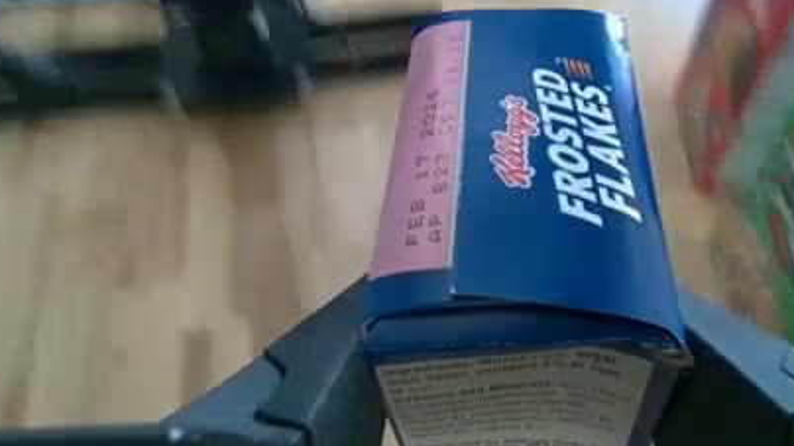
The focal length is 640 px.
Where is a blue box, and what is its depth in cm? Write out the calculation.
Location: (527, 348)
Endpoints: (370, 277), (673, 277)
Apparent size = 673 - 370 = 303 px
Real size ~ 3.8 cm
Depth = focal length * real size / apparent size = 640 * 3.8 / 303 = 8.0 cm
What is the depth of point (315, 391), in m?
0.065
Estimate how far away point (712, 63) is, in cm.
29.0
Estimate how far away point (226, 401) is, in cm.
6.3
